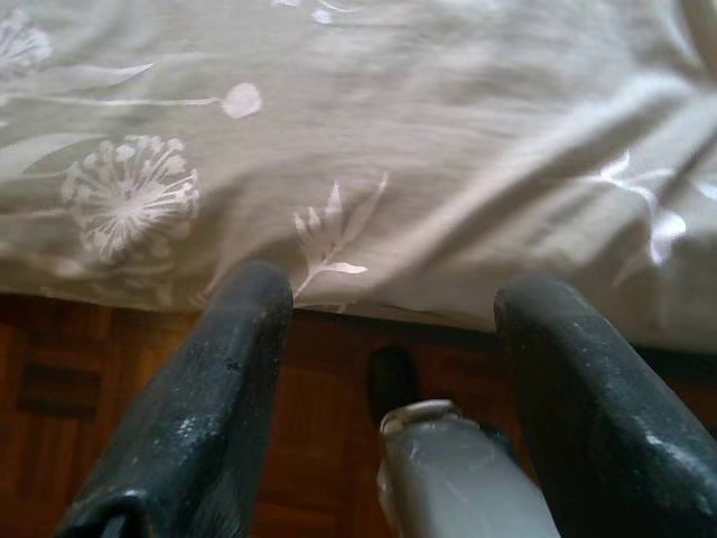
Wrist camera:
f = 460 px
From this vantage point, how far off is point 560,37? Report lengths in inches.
Approximately 9.9 in.

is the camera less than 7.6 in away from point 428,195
Nope.

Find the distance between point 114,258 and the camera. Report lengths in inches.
Approximately 11.0 in.

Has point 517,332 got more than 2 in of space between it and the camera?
Yep.

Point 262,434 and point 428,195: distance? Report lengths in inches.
Approximately 7.7 in.

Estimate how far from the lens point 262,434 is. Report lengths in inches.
Approximately 3.0 in.

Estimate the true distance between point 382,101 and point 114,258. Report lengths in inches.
Approximately 7.5 in.

